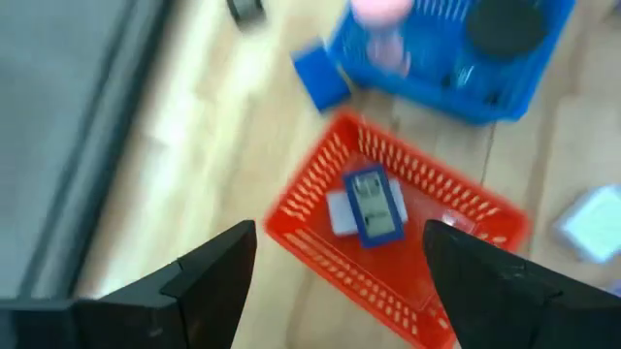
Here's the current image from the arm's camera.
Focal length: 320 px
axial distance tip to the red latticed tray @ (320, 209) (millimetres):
161
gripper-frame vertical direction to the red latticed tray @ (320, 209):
down
